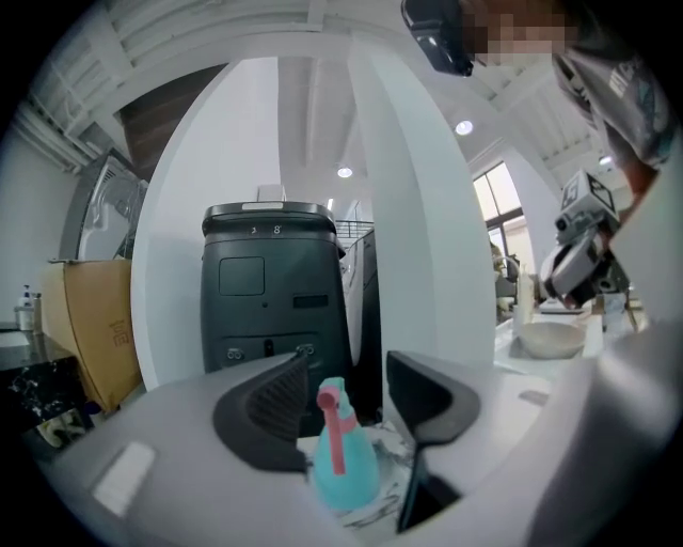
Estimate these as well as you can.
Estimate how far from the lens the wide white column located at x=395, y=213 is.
Roughly 36.7 centimetres.

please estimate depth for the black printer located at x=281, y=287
Roughly 49.9 centimetres.

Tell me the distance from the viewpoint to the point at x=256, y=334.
Roughly 45.8 centimetres.

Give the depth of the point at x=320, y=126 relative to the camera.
Roughly 413.0 centimetres.

